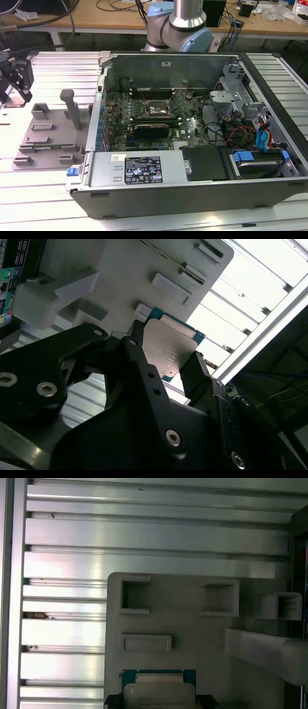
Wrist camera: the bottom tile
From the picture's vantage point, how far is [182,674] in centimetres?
15.1

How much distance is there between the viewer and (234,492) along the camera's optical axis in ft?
1.05

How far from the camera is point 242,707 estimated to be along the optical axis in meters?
0.30

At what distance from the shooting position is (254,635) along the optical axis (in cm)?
23.6

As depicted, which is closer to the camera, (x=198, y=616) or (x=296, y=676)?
(x=296, y=676)

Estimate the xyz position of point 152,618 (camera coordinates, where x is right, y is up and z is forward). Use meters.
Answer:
(-0.001, -0.030, 0.296)

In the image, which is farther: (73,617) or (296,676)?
(73,617)

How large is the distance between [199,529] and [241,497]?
66 mm

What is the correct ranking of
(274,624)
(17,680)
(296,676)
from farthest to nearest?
(274,624) → (17,680) → (296,676)

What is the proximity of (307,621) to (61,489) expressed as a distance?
32.7 cm

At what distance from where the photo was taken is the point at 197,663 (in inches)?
11.72

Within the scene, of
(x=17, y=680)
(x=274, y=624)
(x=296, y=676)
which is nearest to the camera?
(x=296, y=676)

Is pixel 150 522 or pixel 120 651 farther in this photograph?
pixel 150 522

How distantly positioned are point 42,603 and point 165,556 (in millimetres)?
157

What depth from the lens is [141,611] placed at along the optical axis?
0.26 meters

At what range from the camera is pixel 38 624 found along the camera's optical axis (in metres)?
0.29

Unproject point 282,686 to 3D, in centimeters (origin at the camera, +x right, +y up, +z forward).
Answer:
(15.5, -11.2, 30.4)

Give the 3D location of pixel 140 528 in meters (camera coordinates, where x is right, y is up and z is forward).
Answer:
(-0.016, 0.078, 0.308)

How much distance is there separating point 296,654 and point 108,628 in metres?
0.19

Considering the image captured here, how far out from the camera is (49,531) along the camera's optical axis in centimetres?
29.9

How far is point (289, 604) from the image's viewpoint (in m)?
0.28

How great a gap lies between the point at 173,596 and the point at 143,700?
0.563 ft

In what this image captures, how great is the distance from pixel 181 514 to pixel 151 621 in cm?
13.4
